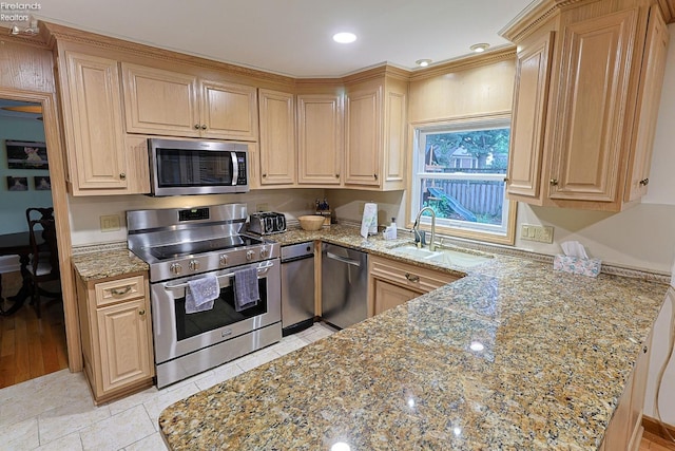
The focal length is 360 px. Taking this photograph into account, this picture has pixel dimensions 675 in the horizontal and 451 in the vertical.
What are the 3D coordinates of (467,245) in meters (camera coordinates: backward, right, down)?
(-2.79, 1.02, 0.16)

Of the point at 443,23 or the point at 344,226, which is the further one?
the point at 344,226

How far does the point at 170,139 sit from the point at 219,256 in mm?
905

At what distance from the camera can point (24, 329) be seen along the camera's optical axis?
3.29 meters

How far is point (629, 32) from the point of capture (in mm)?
1538

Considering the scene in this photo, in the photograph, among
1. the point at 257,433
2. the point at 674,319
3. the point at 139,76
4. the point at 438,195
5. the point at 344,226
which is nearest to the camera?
the point at 257,433

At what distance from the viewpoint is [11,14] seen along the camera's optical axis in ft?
6.35

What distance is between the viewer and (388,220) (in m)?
3.40

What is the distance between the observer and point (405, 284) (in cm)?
259

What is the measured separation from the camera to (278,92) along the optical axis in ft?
10.4

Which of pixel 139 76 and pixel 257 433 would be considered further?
pixel 139 76

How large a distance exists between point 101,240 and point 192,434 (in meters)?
2.33

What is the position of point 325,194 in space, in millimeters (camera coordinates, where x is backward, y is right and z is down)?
(-3982, -136, -343)

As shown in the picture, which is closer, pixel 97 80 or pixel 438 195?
pixel 97 80

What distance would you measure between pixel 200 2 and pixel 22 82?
140 cm

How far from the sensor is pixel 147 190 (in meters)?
2.55

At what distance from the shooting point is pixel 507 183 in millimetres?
2207

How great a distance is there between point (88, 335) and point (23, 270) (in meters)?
2.16

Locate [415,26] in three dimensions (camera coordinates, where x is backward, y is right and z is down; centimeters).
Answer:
(-207, 45, -116)

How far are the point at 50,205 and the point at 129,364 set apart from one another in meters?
4.07

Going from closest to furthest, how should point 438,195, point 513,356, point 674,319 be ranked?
point 513,356 < point 674,319 < point 438,195

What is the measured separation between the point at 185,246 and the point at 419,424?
253cm

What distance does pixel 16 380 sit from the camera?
2545 mm
